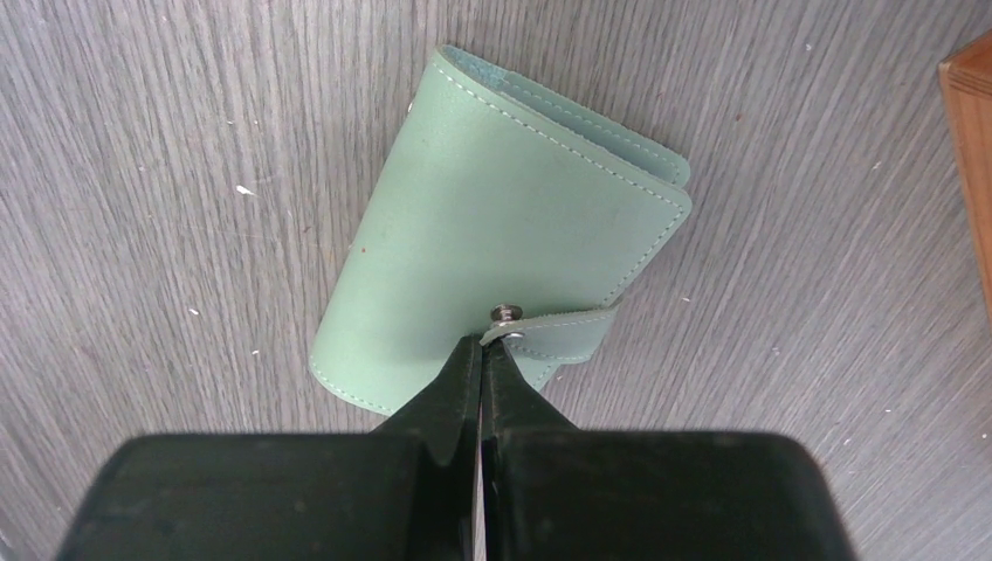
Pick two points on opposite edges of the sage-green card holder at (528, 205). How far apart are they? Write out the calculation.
True size ≈ 7.4 cm
Opposite edges: (367, 210), (614, 315)
Size in pixels = sqrt((614 - 367)^2 + (315 - 210)^2) = 268 px
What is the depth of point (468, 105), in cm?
10.9
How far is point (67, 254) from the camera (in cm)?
14.8
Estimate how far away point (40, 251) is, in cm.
14.7
